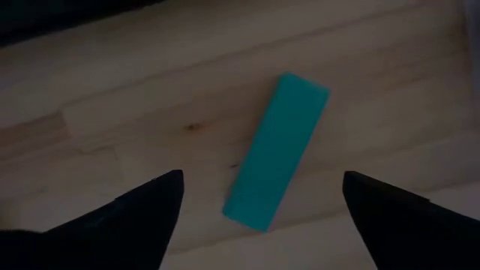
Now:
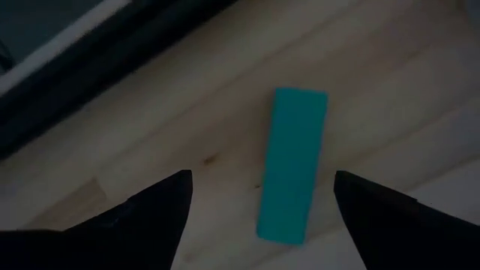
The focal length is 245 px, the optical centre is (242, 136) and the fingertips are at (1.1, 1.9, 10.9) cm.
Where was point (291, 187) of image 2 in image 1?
[270, 174]
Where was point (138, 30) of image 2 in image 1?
out of view
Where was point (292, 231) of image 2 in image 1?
[259, 219]
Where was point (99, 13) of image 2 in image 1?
out of view
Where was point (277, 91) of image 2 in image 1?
[283, 76]
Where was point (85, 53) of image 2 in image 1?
out of view
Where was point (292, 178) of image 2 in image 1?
[274, 167]
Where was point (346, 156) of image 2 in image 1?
[330, 157]
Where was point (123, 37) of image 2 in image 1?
out of view
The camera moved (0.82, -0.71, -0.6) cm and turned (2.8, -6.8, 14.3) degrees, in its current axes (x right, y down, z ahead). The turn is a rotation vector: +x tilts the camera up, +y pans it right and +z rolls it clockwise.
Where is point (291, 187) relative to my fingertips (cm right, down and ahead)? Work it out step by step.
In image 1: (270, 174)
Lens distortion: small
Without the rotation = (270, 174) rotated by (-2.8, 6.8, -14.3) degrees = (310, 175)
Parallax in x = 310 - 291 = 19 px
Pixels from centre = 310 - 242 = 68 px
Depth = (focal length * move right - pixels from centre * move ahead) / parallax = (245 * 0.82 - 68 * (-0.6)) / 19 = (200.9 - (-40.8)) / 19 = 241.7 / 19 = 12.7 cm
Right of the camera = (x - centre x) * depth / focal length = (291 - 242) * 12.7 / 245 = 2.5 cm
Down from the camera = (y - centre y) * depth / focal length = (187 - 136) * 12.7 / 245 = 2.6 cm
Offset = (right, down, depth) - fingertips = (2.5, 2.6, 12.7) - (1.1, 1.9, 10.9) = (1.4, 0.7, 1.8) cm
Between the fingers? maybe
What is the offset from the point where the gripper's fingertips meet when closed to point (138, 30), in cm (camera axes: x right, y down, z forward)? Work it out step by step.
In image 1: out of view, so can't triangulate
Depth: about 11.9 cm
Right of the camera = (x - centre x) * depth / focal length = (138 - 242) * 11.9 / 245 = -5.1 cm
Down from the camera = (y - centre y) * depth / focal length = (30 - 136) * 11.9 / 245 = -5.1 cm
Offset = (right, down, depth) - fingertips = (-5.1, -5.1, 11.9) - (1.1, 1.9, 10.9) = (-6.2, -7.0, 1.0) cm
Between the fingers? no
